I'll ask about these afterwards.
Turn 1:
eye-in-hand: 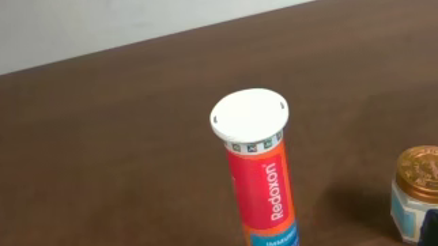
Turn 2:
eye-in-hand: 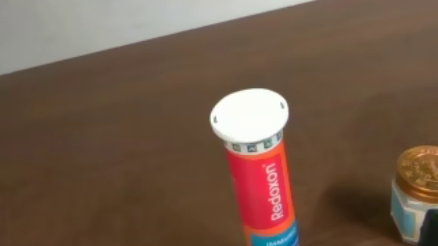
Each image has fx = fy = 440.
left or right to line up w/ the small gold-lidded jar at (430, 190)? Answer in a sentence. To center on the small gold-lidded jar at (430, 190), the arm must translate right.
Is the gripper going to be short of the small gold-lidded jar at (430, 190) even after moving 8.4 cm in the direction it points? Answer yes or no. yes
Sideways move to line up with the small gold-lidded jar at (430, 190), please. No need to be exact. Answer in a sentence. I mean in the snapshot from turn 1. The lateral offset of the small gold-lidded jar at (430, 190) from the gripper fingertips is 12 cm to the right.
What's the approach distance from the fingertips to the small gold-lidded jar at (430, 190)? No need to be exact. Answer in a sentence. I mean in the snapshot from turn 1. The gripper's remaining advance to be level with the small gold-lidded jar at (430, 190) is 12 cm.
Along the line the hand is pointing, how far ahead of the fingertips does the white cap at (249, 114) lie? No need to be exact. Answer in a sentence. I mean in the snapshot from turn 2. The forward distance from the fingertips along the approach axis to the white cap at (249, 114) is 9 cm.
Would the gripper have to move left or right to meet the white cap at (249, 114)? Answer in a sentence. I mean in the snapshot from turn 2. For alignment with the white cap at (249, 114), the direction of travel is right.
